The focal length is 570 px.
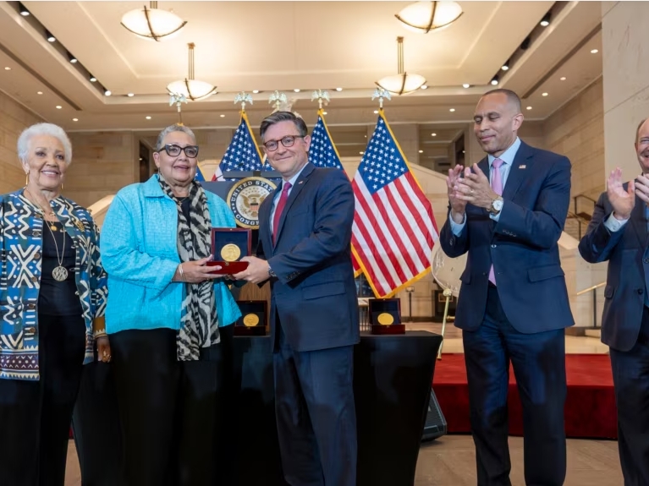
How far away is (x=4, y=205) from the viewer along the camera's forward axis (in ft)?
7.05

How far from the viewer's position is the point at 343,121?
17136mm

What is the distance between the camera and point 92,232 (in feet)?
8.12

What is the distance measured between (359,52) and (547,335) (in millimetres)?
11044

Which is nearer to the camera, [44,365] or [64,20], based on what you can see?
[44,365]

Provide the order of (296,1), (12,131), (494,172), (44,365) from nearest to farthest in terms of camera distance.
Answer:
(44,365)
(494,172)
(296,1)
(12,131)

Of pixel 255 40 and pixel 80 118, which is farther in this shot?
pixel 80 118

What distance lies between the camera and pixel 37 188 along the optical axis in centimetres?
228

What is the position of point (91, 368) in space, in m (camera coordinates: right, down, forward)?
(-1.09, 0.59, 2.63)

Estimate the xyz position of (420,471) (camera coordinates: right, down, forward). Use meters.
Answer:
(0.58, 1.37, 3.47)

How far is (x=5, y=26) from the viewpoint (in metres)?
10.0

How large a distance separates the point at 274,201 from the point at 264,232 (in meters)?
0.15

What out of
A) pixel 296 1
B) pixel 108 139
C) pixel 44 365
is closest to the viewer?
pixel 44 365

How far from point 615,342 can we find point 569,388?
189cm

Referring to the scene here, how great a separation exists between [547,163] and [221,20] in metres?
9.65

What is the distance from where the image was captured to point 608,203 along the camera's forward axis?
106 inches

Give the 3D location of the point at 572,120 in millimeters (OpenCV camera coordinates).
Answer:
(6628, -3290, 15757)

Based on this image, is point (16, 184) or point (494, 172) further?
point (16, 184)

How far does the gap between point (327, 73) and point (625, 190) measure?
11464 mm

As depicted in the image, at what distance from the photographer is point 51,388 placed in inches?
85.2

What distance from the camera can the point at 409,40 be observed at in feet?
39.1

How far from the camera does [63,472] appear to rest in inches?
89.3

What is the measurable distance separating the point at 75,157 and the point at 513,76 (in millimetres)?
12761
